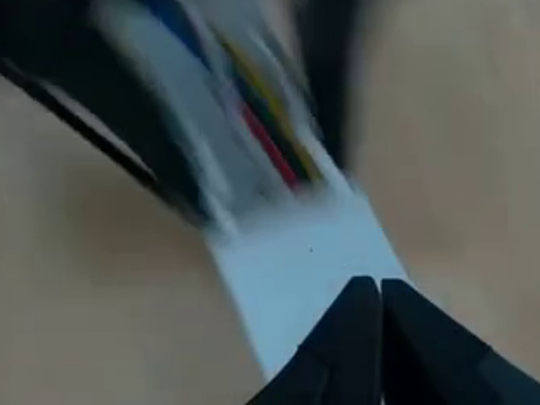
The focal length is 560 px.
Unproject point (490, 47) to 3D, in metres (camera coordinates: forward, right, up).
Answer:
(0.263, 0.106, 0.074)

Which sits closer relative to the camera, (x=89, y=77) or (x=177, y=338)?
(x=89, y=77)

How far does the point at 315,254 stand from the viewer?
0.185 meters

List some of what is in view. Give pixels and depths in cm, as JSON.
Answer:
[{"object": "lid", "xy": [304, 263], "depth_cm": 18.3}]

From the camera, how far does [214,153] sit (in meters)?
0.189

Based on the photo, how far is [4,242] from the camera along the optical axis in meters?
0.234

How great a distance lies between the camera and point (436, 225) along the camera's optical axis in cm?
23.0

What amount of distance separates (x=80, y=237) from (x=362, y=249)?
0.116 meters

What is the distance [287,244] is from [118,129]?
0.063 meters

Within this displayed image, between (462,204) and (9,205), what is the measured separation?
0.614ft

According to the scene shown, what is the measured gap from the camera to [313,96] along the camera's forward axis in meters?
0.193

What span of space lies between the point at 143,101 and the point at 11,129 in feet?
0.389

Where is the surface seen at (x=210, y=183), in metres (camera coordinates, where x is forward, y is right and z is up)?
(0.185, -0.019, 0.006)

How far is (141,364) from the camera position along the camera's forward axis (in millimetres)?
213

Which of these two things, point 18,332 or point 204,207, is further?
point 18,332

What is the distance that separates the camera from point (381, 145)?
245mm

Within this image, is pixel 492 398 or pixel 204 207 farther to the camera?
pixel 204 207

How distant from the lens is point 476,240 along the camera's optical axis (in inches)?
8.95
